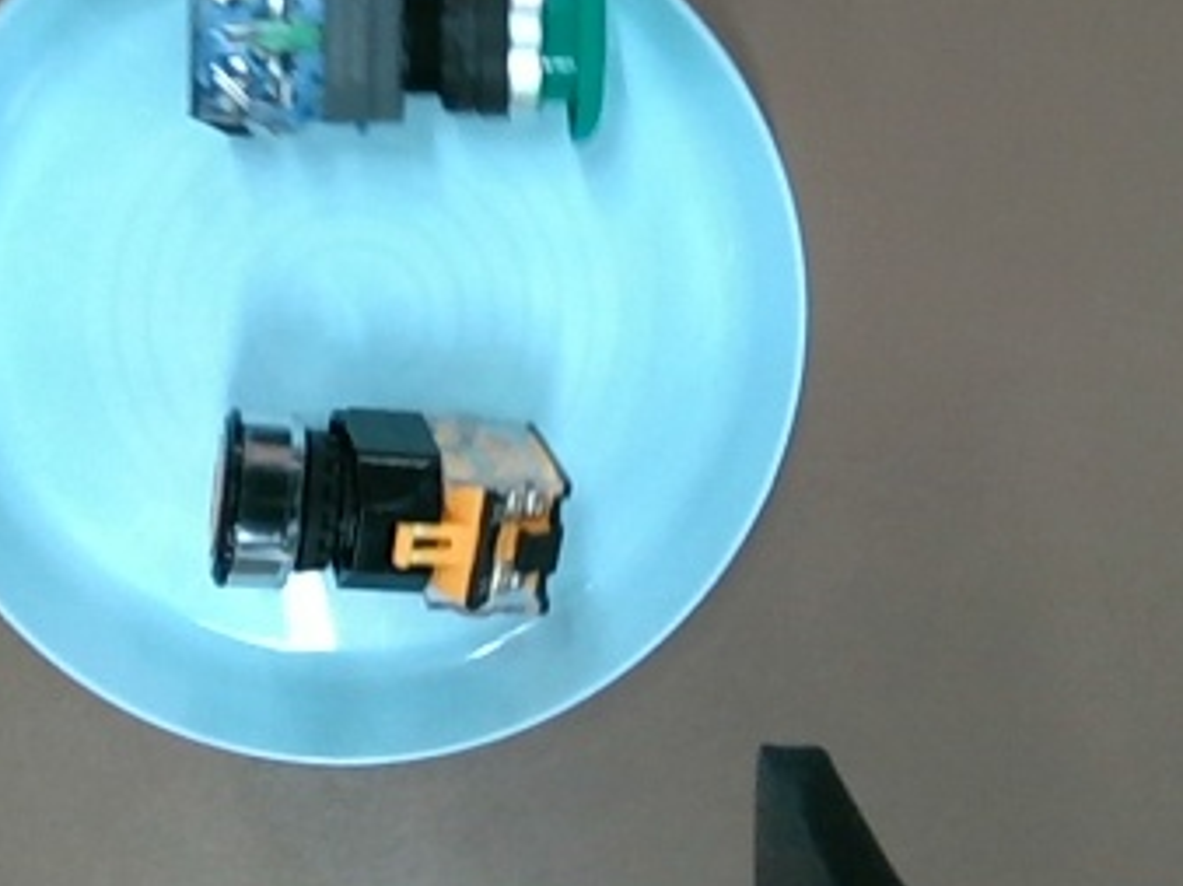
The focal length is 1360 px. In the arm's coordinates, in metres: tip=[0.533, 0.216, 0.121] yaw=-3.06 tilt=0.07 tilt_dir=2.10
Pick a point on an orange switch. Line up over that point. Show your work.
Orange switch: pixel (386, 506)
Spot straight below the gripper: (377, 525)
Error right in the image ≈ 0.002 m
Error up in the image ≈ 0.003 m
Image right, in the arm's axes = (cos(yaw), sin(yaw)) = (cos(-3.06), sin(-3.06)) = (-0.997, -0.082)
Image up, in the arm's axes = (-sin(yaw), cos(yaw)) = (0.082, -0.997)
Move = error right * image right + error up * image up = 0.002 * (-0.997, -0.082) + 0.003 * (0.082, -0.997) = (-0.002, -0.003) m
New position = tip + move = (0.533, 0.216) + (-0.002, -0.003) = (0.531, 0.213) m
Distance to move = sqrt((-0.002)^2 + (-0.003)^2) = 0.004 m
Lined up before moving (within 0.02 m)? 0.004 < 0.02, so yes
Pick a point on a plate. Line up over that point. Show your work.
Plate: pixel (687, 330)
Spot straight below the gripper: (377, 525)
Error right in the image ≈ 0.065 m
Error up in the image ≈ 0.028 m
Image right, in the arm's axes = (cos(yaw), sin(yaw)) = (cos(-3.06), sin(-3.06)) = (-0.997, -0.082)
Image up, in the arm's axes = (-sin(yaw), cos(yaw)) = (0.082, -0.997)
Move = error right * image right + error up * image up = 0.065 * (-0.997, -0.082) + 0.028 * (0.082, -0.997) = (-0.063, -0.033) m
New position = tip + move = (0.533, 0.216) + (-0.063, -0.033) = (0.470, 0.183) m
Distance to move = sqrt((-0.063)^2 + (-0.033)^2) = 0.071 m
Lined up before moving (within 0.02 m)? 0.071 >= 0.02, so no
